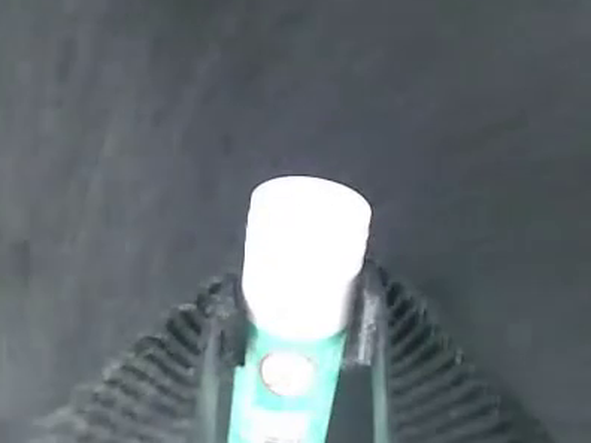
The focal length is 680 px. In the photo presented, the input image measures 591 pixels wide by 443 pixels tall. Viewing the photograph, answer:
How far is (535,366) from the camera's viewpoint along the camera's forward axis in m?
0.18

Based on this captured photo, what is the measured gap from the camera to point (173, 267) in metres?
0.19

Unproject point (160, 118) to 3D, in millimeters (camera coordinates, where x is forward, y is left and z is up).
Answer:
(176, 35, 27)

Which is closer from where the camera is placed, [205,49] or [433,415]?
[433,415]

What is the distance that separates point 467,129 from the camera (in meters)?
0.17

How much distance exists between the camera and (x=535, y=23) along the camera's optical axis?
0.15m

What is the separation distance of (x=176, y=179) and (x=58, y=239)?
0.04 m

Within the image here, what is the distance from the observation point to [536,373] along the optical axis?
0.18m

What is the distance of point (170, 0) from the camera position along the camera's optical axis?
0.17 m

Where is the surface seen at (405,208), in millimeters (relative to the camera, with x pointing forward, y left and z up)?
(176, -29, 3)

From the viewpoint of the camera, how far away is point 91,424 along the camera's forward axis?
0.315 feet

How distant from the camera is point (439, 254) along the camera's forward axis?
0.584 feet

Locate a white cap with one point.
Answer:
(299, 237)

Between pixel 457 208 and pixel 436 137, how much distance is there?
0.76 inches

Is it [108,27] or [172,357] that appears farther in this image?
[108,27]

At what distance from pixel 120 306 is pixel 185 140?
0.05m

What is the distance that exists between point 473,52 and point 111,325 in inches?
4.97
